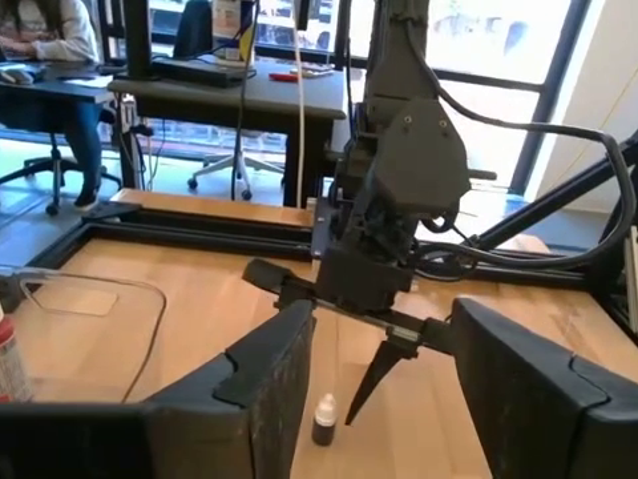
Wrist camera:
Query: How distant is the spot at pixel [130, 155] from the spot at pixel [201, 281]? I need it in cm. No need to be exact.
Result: The distance is about 169 cm.
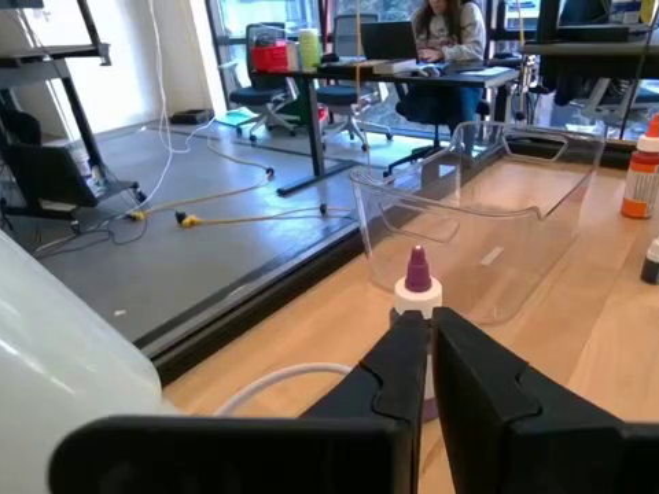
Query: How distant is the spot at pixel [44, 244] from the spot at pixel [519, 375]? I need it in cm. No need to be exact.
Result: The distance is about 302 cm.
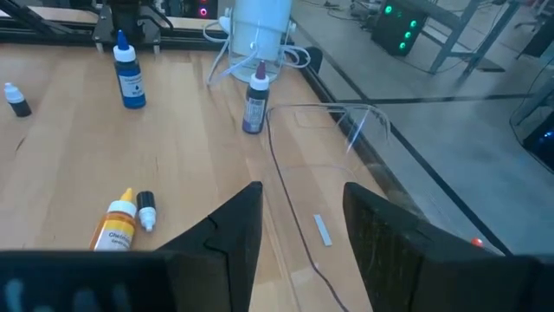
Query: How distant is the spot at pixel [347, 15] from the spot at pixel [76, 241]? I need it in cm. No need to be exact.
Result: The distance is about 449 cm.
